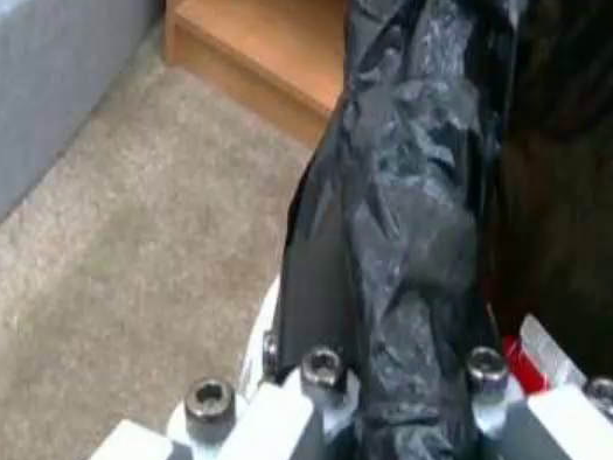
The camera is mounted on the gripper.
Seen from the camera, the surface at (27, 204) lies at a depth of 23.6 inches.
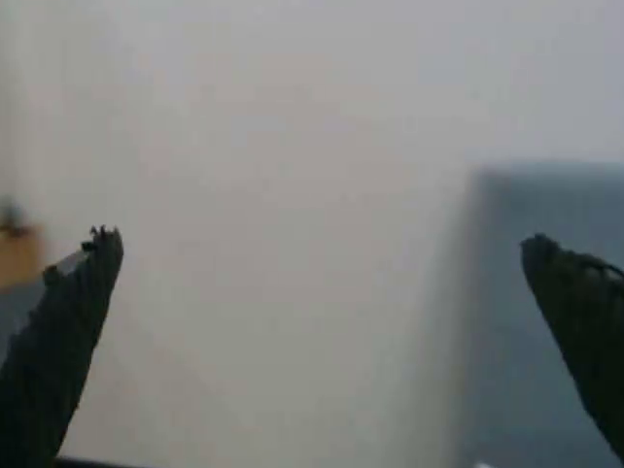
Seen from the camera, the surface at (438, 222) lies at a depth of 34.9 inches.
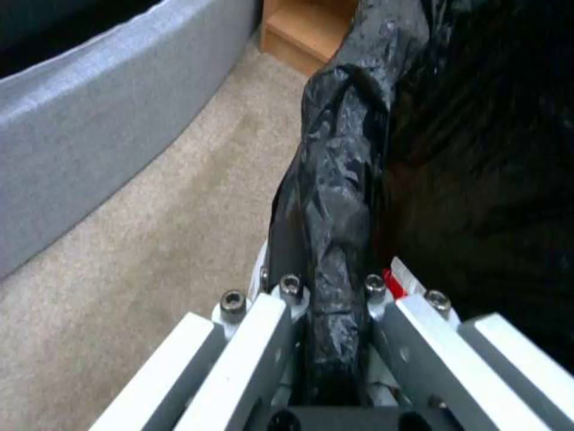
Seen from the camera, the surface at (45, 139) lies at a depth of 14.3 inches.
